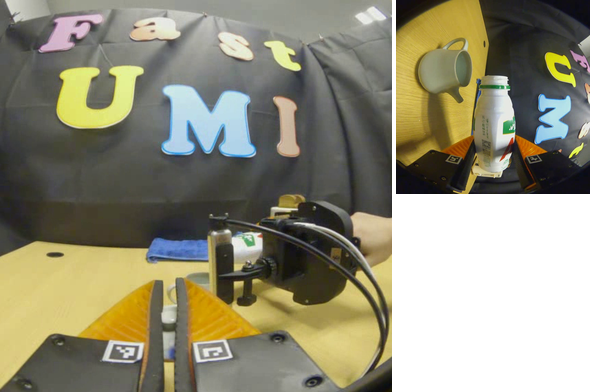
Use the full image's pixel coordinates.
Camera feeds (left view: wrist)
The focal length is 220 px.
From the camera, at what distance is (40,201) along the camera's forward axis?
67.6 cm

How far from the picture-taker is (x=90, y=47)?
70.8 centimetres

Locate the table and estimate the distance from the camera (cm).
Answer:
(12, 297), 28.1 cm

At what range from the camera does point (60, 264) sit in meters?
0.534

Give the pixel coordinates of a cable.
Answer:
(374, 304)

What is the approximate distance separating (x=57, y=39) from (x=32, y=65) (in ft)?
0.719

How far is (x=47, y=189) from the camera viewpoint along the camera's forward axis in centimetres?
68.0

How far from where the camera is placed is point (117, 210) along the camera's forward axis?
0.768 metres

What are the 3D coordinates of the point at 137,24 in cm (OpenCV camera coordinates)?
(-25.4, -100.2, 77.3)

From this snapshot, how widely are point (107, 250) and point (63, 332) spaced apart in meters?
0.539

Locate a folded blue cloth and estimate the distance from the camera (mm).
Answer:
[177, 250], 713 mm

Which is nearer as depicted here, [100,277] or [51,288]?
[51,288]

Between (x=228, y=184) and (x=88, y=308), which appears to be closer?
(x=88, y=308)

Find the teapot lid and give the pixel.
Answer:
(169, 316)

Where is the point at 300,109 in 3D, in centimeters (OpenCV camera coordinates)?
(57.2, -50.0, 99.1)

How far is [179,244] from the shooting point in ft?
2.562

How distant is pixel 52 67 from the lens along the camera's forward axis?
0.654 meters

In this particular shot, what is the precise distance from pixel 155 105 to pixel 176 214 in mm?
495

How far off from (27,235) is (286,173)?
117.3 cm

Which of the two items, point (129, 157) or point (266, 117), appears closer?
point (129, 157)

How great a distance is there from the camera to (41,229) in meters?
0.714
